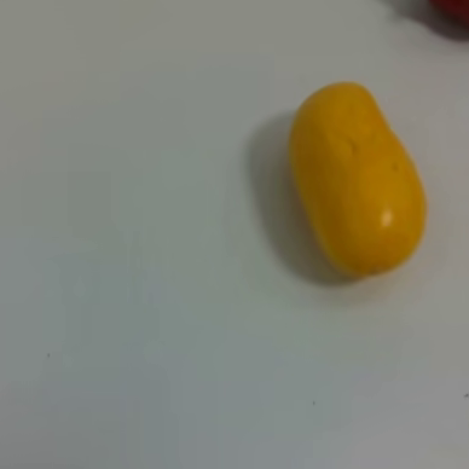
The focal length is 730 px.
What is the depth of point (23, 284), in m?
0.387
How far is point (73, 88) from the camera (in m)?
0.454
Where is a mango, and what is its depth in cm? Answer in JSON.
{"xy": [359, 186], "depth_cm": 35.8}
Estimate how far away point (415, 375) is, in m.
0.370
